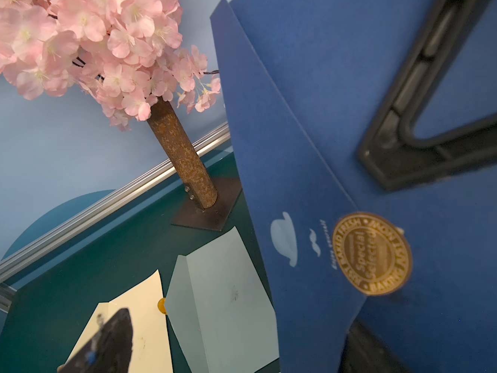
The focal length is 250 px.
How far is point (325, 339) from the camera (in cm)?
8.6
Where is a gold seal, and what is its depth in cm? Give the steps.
Position in the image: (372, 255)
Opposite edges: (338, 264), (407, 241)
Apparent size = sqrt((407 - 338)^2 + (264 - 241)^2) = 73 px
Real size ≈ 2.0 cm
Distance from the camera = focal length * real size / apparent size = 250 * 2.0 / 73 = 6.8 cm
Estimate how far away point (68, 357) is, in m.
0.419
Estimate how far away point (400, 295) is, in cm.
6.7
